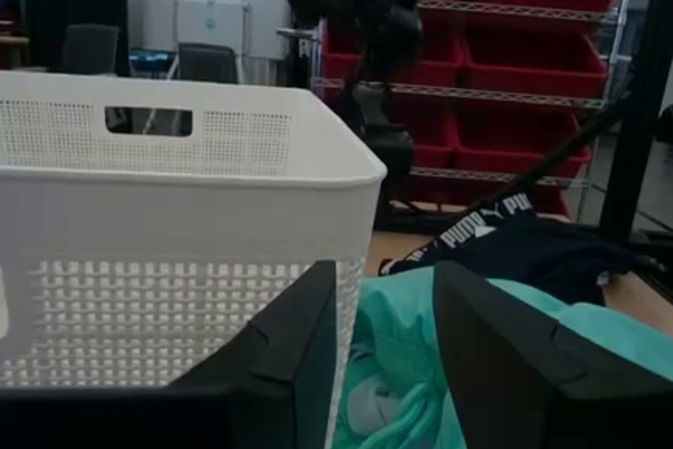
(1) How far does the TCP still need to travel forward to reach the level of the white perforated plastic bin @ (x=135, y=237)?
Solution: 1.3 in
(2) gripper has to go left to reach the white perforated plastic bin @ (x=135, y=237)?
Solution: Yes
